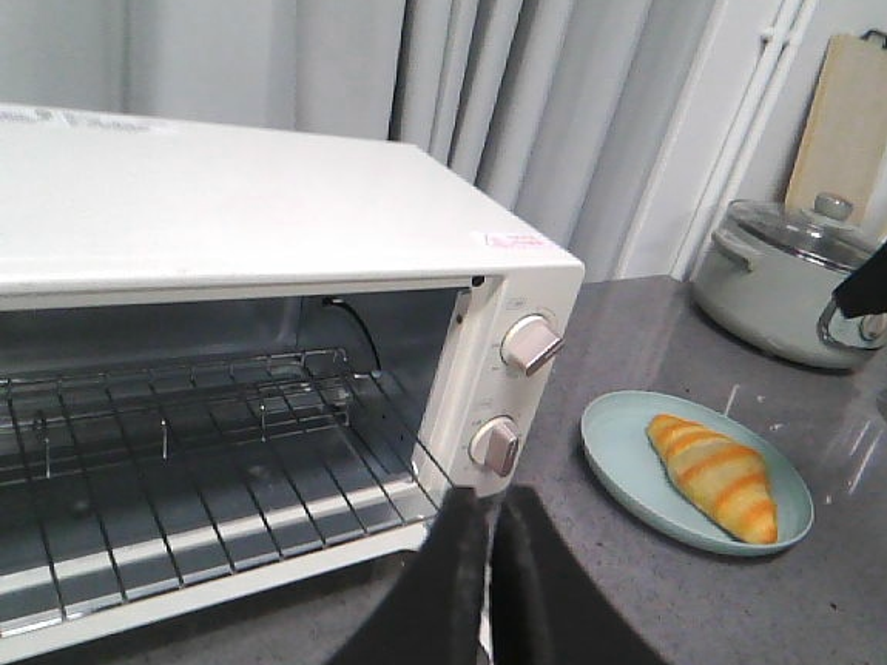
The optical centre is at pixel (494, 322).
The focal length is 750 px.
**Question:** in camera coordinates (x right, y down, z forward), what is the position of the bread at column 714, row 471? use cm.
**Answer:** (17.2, 11.7, 59.4)

